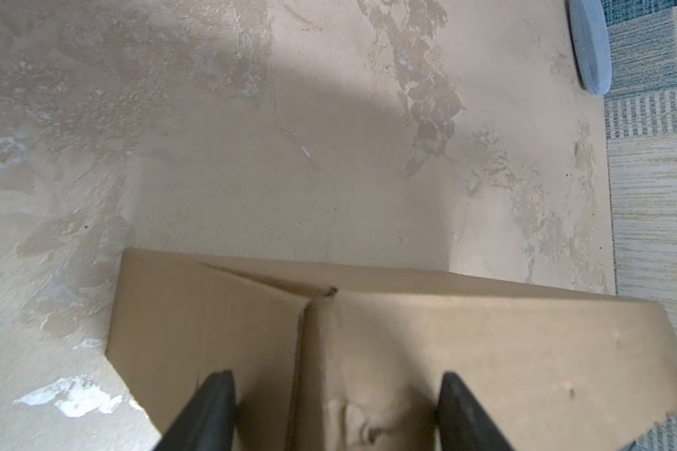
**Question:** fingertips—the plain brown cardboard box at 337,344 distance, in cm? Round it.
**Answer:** 2 centimetres

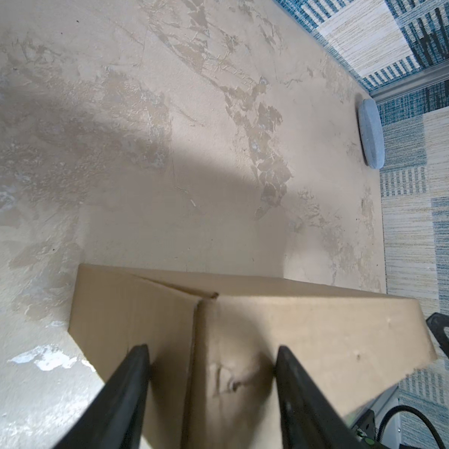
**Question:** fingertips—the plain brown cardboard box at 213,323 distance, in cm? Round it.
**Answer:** 2 centimetres

